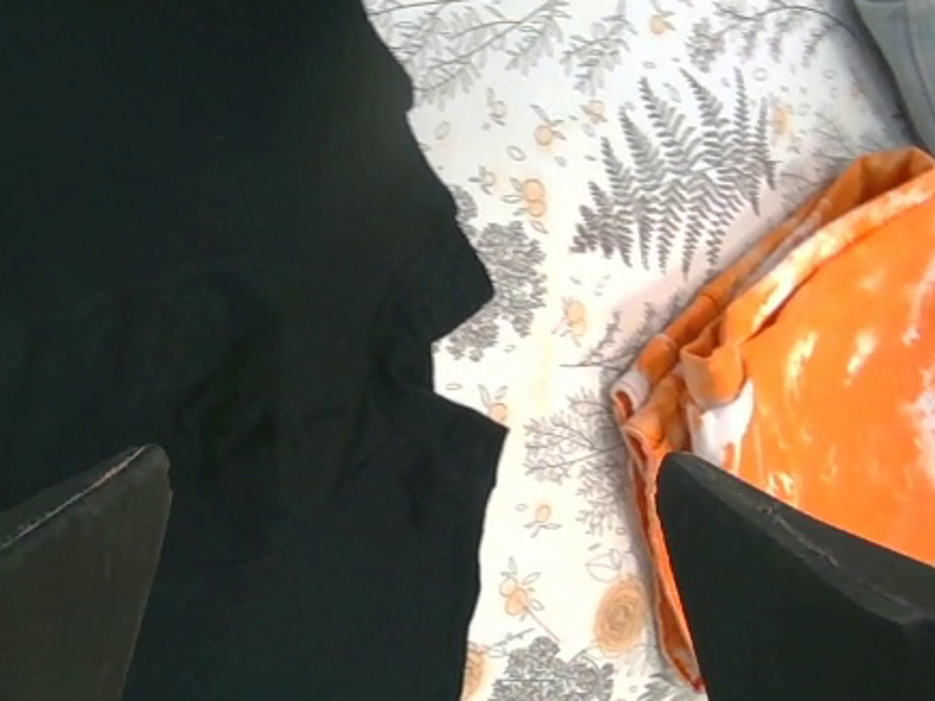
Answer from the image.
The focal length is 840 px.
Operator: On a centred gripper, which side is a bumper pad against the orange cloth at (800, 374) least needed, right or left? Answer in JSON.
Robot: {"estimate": "left"}
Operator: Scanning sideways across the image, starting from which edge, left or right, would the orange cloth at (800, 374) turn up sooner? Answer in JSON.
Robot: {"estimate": "right"}
